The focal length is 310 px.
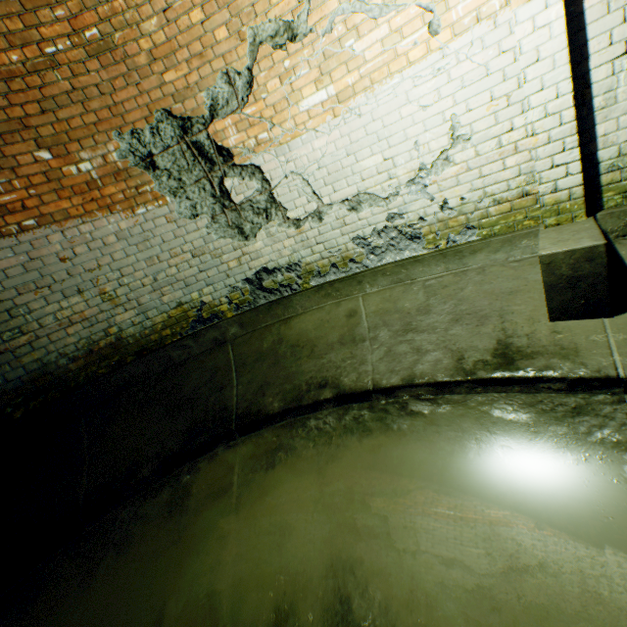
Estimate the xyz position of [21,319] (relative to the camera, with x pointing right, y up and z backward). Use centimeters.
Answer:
(-297, -6, -318)

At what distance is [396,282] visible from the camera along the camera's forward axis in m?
3.49

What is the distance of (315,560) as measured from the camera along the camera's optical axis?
1520 mm

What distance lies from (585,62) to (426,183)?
1290mm

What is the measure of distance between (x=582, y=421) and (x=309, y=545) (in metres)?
1.59

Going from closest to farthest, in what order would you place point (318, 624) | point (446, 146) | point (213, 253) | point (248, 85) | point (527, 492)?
1. point (318, 624)
2. point (527, 492)
3. point (446, 146)
4. point (248, 85)
5. point (213, 253)

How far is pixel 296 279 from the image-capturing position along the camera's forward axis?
12.7 ft

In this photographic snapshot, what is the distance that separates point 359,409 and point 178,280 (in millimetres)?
2627

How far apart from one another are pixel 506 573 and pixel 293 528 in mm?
1012

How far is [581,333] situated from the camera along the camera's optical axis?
2107mm

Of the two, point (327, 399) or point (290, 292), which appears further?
point (290, 292)

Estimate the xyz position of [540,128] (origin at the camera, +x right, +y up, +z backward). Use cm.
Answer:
(171, 140, -237)

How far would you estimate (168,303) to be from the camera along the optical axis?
12.4 feet

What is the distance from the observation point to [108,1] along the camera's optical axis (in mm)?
2744

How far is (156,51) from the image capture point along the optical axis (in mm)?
3018

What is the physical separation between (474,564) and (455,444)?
2.14ft

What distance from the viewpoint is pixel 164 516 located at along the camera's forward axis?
217 centimetres

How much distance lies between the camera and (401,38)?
2662mm

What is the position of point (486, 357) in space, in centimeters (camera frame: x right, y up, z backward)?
(126, -32, -228)

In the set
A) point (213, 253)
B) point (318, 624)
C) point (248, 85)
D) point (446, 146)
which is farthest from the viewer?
point (213, 253)

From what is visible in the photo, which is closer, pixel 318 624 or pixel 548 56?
pixel 318 624

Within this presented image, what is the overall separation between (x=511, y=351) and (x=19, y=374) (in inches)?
178
